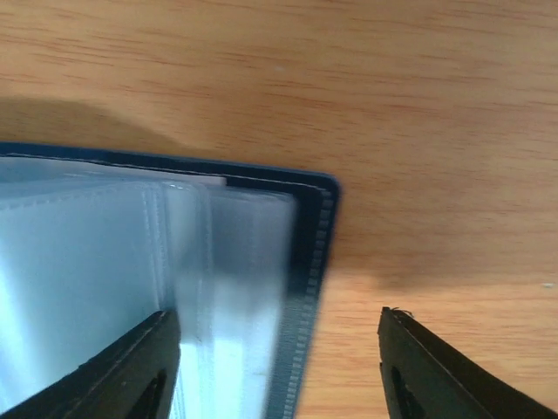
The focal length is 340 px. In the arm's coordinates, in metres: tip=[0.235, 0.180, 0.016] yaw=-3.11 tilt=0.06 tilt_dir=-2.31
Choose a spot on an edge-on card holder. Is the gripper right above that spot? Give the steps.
Edge-on card holder: pixel (315, 191)
Spot straight below the gripper: (277, 302)
Gap right in the image ≈ 0.010 m
Gap up in the image ≈ 0.037 m
Image right, in the arm's axes = (cos(yaw), sin(yaw)) = (cos(-3.11), sin(-3.11)) = (-1.000, -0.032)
Image up, in the arm's axes = (-sin(yaw), cos(yaw)) = (0.032, -1.000)
Move = gap right · image right + gap up · image up = 0.010 · (-1.000, -0.032) + 0.037 · (0.032, -1.000) = (-0.009, -0.037) m
Target = tip + move = (0.235, 0.180) + (-0.009, -0.037) = (0.226, 0.143) m
Length of the move = √((-0.009)² + (-0.037)²) = 0.038 m
Lined up (within 0.02 m)? 0.038 ≥ 0.02, so no
